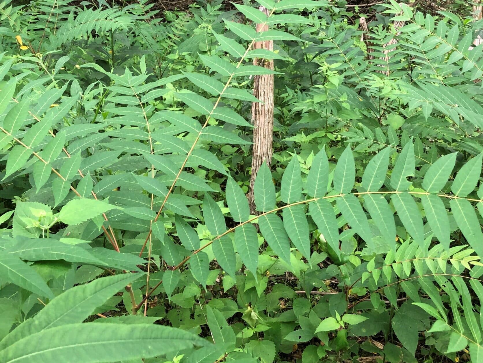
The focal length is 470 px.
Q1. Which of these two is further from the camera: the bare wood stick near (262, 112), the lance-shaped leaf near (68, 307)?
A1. The bare wood stick.

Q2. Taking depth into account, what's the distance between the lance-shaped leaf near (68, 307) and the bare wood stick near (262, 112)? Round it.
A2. 125 cm.

